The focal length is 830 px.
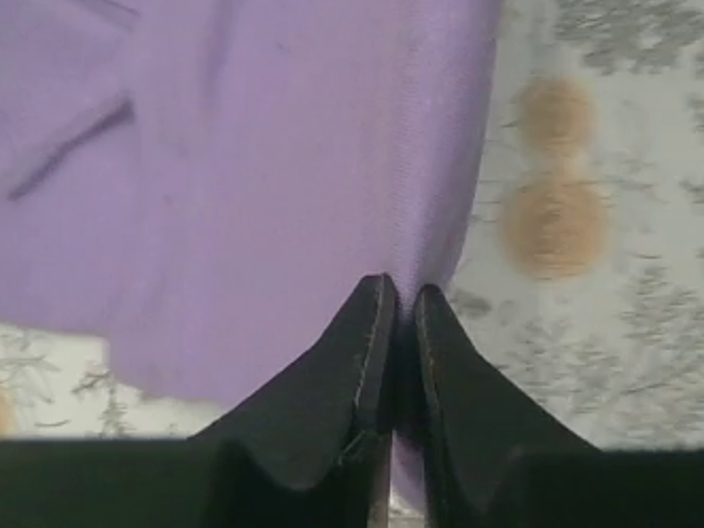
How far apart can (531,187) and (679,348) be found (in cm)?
8.0

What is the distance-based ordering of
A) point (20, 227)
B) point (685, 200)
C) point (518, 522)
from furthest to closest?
1. point (20, 227)
2. point (685, 200)
3. point (518, 522)

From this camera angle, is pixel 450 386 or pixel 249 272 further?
pixel 249 272

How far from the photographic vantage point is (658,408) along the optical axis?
0.989 feet

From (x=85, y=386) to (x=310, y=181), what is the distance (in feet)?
0.385

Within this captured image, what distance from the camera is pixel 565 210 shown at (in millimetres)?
305

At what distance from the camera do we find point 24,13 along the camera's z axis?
31.5 centimetres

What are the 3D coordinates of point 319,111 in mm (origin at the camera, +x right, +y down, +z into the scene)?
(-12, -56, 303)

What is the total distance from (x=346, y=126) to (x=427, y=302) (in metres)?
0.180

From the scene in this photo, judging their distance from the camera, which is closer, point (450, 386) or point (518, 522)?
point (518, 522)

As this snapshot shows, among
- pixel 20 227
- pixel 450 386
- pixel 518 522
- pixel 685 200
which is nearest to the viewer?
pixel 518 522

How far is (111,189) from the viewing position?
0.318 metres

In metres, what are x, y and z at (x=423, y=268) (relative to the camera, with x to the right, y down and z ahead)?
(0.013, 0.001, 0.147)

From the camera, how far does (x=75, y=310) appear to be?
32.0cm

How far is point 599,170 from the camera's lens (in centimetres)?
30.3

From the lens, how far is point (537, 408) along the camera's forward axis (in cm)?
9.0

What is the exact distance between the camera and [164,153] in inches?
12.23

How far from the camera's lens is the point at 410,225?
0.484 feet

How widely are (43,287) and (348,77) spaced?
139mm

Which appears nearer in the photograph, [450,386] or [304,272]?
[450,386]

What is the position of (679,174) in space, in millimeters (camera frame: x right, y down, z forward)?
(122, -33, 300)

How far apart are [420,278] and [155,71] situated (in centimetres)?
19.5

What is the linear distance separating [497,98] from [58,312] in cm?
18.4
